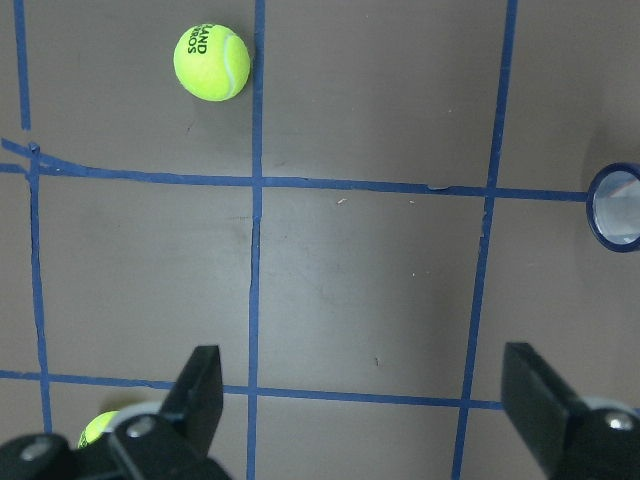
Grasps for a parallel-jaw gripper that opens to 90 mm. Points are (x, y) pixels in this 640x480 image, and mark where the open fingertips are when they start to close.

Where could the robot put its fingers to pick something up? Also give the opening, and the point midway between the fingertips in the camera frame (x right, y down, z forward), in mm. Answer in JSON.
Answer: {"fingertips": [[192, 107], [237, 20]], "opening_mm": 88, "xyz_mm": [-104, -159, 426]}

